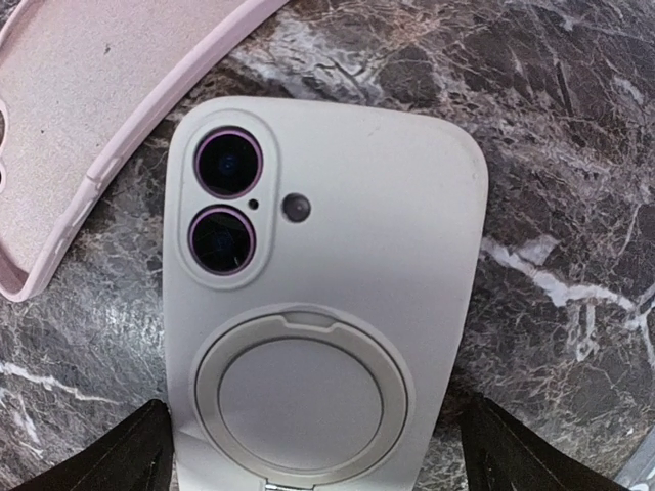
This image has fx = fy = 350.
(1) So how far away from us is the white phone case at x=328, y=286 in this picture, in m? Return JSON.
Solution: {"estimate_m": 0.077}
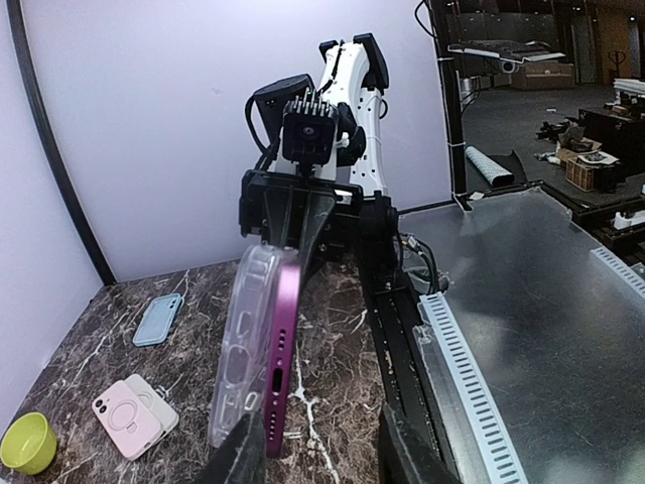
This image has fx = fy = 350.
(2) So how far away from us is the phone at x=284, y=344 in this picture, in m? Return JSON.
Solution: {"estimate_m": 0.098}
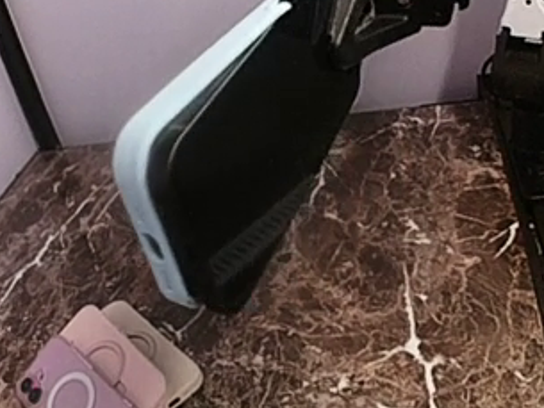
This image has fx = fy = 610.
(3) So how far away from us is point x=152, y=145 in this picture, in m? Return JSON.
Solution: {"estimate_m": 0.162}
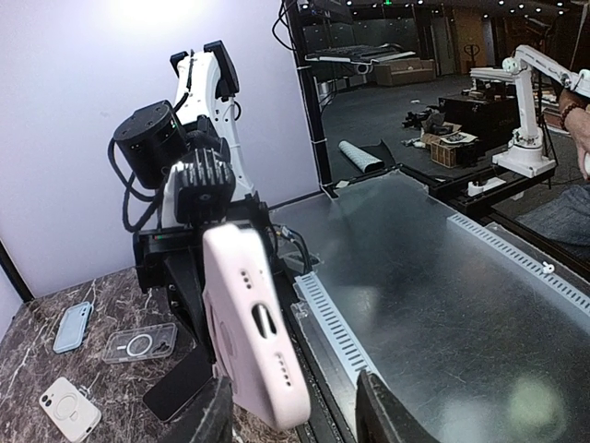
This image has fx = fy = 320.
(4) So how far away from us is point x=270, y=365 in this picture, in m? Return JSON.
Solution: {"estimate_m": 0.089}
